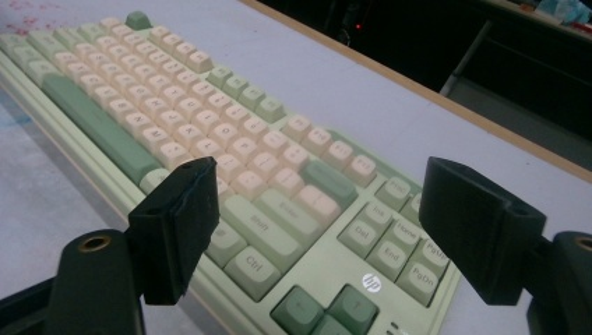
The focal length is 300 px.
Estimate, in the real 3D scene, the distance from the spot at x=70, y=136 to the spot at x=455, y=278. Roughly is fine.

The spot at x=70, y=136 and the spot at x=455, y=278 sit about 25 centimetres from each other.

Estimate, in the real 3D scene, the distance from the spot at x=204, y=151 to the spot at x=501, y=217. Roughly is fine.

The spot at x=204, y=151 and the spot at x=501, y=217 sit about 16 centimetres from each other.

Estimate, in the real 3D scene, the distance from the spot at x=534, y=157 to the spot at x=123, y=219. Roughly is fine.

The spot at x=534, y=157 and the spot at x=123, y=219 sit about 43 centimetres from each other.

